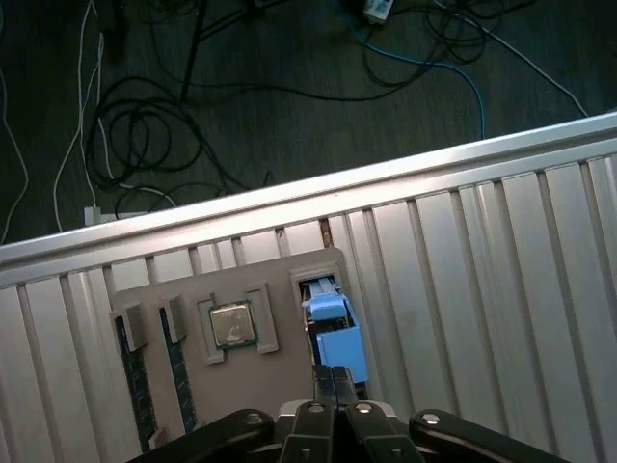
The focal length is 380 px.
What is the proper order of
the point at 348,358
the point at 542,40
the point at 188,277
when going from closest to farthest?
1. the point at 348,358
2. the point at 188,277
3. the point at 542,40

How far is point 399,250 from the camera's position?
0.34 m

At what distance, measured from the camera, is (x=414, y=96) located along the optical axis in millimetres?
1157

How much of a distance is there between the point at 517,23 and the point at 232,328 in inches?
51.70

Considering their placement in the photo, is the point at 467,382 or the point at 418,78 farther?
the point at 418,78

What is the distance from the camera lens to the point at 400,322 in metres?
0.34

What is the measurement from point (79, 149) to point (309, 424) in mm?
1339

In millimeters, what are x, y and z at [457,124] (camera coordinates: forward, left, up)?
(1153, -453, 340)

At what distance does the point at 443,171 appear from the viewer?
343mm

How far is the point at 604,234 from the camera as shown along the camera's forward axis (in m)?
0.34

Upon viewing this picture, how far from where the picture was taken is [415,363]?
34.0cm

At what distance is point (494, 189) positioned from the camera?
0.34 m

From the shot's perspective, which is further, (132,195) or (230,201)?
(132,195)

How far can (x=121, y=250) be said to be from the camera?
13.41 inches

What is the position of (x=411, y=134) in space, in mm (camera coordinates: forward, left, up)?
(1154, -312, 310)

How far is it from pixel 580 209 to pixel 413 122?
2.891 feet

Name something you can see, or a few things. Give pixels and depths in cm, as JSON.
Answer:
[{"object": "square processor chip", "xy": [231, 325], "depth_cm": 32.0}, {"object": "disk", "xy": [333, 327], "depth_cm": 19.7}, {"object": "fixture tray", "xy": [283, 371], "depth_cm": 33.2}]

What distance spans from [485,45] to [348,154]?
1.769ft
